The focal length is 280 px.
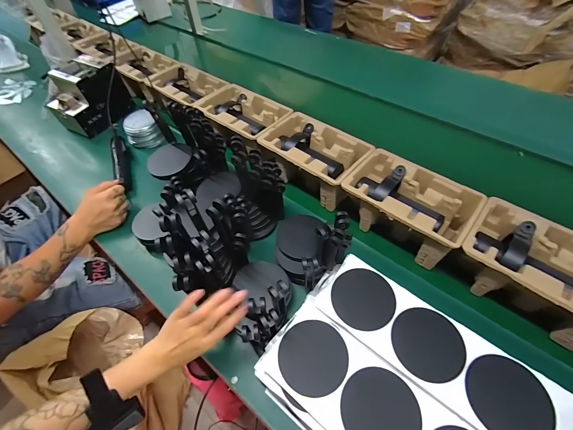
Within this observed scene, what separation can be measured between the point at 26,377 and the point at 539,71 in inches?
90.96

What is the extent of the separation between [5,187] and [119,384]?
910 mm

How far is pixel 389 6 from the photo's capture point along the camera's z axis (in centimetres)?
156.5

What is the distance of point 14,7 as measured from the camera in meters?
1.439

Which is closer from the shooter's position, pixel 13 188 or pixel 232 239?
pixel 232 239

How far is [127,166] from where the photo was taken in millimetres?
726

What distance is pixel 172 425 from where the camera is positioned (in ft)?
3.053

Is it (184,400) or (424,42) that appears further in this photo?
(424,42)

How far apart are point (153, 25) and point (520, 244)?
1.756 m

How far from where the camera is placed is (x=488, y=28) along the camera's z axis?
154.6 centimetres

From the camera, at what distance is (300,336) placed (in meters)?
0.406

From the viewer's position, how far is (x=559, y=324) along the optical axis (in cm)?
44.2

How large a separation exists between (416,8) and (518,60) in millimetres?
626

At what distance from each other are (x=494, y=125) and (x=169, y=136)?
1331mm

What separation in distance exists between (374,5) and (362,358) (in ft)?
6.216

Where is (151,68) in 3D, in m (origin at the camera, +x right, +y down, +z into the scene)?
(-0.436, -0.473, 0.907)

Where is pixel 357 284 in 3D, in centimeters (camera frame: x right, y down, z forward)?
(11.1, 10.9, 44.1)

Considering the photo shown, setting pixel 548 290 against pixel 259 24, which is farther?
pixel 259 24

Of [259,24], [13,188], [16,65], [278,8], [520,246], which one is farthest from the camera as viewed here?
[278,8]

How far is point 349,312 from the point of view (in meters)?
0.414

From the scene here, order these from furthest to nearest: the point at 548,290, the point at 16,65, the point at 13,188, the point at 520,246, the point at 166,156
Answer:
the point at 16,65 > the point at 13,188 > the point at 166,156 > the point at 520,246 > the point at 548,290

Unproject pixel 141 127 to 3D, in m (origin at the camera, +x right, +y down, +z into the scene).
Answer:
(-0.395, -0.237, 0.765)

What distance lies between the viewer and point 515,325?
496 mm
